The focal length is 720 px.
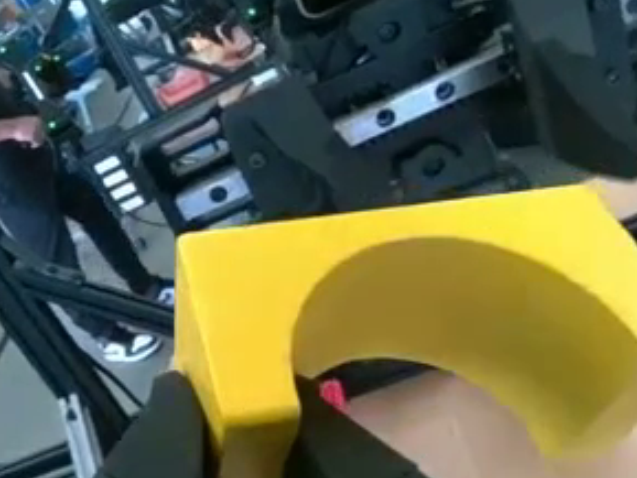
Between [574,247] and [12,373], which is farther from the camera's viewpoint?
[12,373]

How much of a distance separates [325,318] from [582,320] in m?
0.04

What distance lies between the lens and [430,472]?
1.701 ft

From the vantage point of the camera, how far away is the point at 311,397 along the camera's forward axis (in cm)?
9.4

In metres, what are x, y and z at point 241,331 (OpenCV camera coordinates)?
(-0.010, 0.012, 0.091)

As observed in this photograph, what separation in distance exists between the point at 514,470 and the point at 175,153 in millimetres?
357

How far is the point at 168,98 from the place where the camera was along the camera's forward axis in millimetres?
2037

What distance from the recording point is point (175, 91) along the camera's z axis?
204.1cm

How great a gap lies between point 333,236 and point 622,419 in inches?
2.05

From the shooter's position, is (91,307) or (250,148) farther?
(91,307)

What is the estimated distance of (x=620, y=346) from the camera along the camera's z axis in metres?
0.11

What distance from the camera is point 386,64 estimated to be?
0.749 feet

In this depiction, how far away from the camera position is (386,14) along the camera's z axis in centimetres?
22.7

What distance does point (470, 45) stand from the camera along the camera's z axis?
0.23 metres

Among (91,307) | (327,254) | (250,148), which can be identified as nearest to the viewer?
(327,254)

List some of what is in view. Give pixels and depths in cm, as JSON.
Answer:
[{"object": "yellow arch block", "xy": [437, 324], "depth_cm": 12.4}]

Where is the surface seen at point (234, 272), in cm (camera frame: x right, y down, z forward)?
(-1.2, 0.5, 9.8)

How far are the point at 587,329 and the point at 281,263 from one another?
0.04 meters
